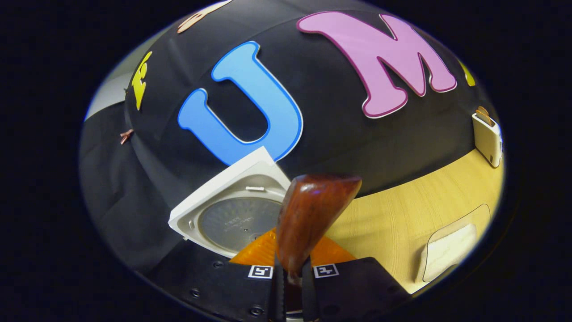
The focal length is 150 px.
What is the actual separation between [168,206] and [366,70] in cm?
97.2

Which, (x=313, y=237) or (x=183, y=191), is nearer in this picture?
(x=313, y=237)

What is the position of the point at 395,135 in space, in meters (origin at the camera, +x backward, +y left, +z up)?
(-0.266, -0.259, 0.082)

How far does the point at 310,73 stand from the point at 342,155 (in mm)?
227

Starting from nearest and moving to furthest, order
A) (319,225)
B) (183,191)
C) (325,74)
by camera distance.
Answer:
(319,225) → (325,74) → (183,191)

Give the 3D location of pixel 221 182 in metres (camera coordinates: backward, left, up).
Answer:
(-0.153, 0.076, -0.022)

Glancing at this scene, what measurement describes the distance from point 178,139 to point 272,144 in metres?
0.322

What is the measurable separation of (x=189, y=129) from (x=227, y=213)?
1.001ft

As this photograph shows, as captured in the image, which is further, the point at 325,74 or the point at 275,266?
the point at 325,74

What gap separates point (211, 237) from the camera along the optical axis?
19.4 cm

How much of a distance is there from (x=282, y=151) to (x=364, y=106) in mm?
219

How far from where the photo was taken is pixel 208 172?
1.402ft

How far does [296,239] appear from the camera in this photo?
6.5 cm

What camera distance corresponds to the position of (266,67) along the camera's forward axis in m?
0.214

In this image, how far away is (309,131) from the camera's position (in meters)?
0.301

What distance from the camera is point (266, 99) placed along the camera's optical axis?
257 mm

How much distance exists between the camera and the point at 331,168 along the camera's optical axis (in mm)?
372

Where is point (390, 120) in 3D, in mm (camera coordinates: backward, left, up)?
(-245, -229, 112)

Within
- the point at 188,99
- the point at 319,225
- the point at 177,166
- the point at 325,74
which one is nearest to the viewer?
the point at 319,225

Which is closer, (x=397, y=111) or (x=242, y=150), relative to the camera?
(x=397, y=111)

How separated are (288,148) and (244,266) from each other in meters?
0.293

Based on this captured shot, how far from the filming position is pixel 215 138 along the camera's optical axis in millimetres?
336

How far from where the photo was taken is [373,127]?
0.267 m
